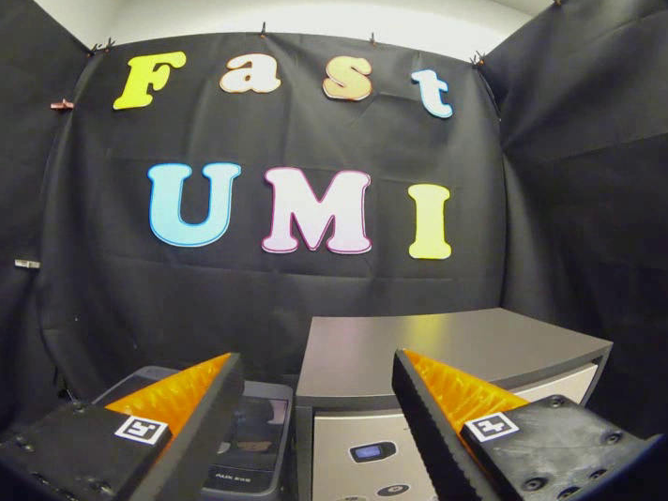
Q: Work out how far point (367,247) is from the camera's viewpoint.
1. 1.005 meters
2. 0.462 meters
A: 1.
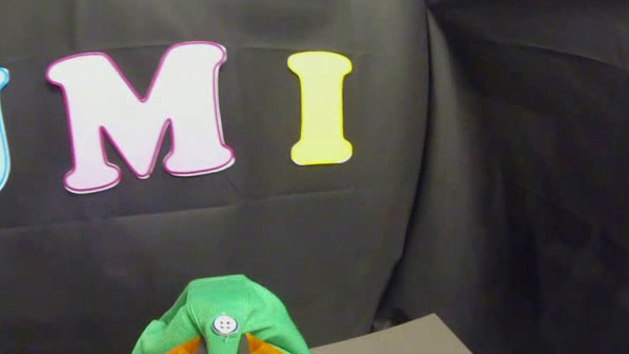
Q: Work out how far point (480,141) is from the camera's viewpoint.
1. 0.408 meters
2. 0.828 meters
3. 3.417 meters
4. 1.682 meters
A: 2.
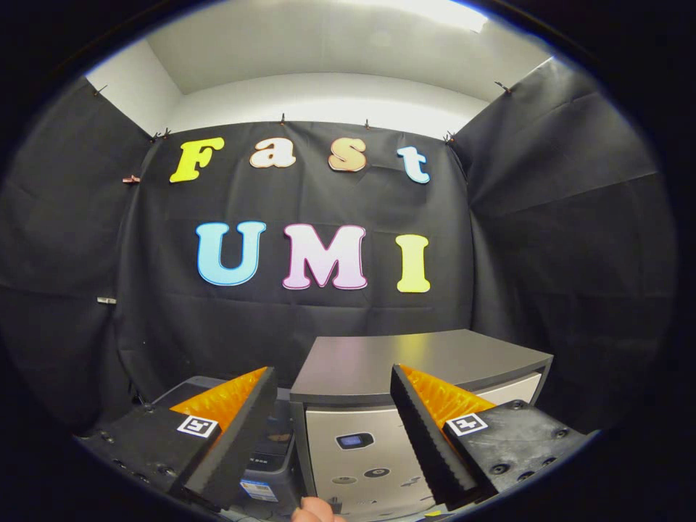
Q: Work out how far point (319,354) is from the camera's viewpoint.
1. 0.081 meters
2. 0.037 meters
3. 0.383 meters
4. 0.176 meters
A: 3.
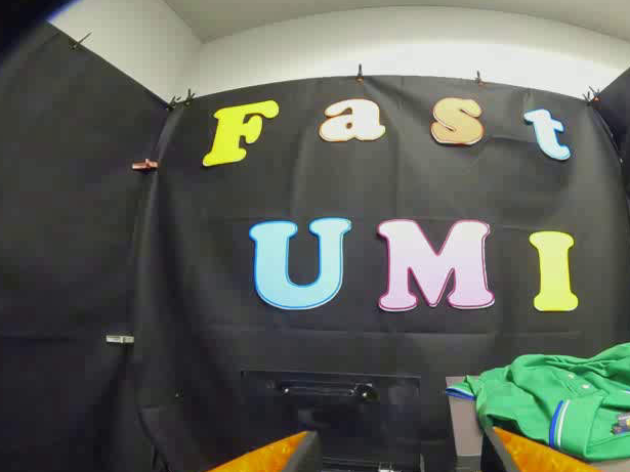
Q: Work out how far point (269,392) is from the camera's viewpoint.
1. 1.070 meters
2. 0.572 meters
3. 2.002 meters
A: 2.
